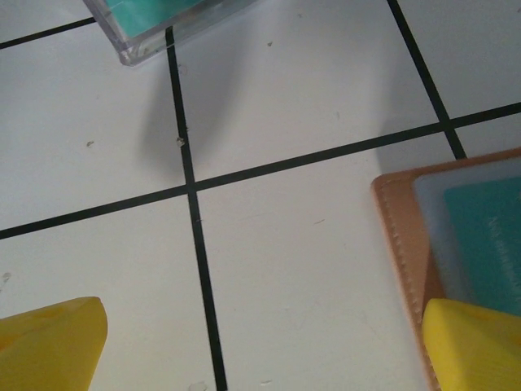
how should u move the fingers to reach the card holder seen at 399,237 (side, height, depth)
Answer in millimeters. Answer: 45 mm right; 13 mm up; 21 mm forward.
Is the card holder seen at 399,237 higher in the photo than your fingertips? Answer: Yes.
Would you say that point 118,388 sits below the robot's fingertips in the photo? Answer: Yes.
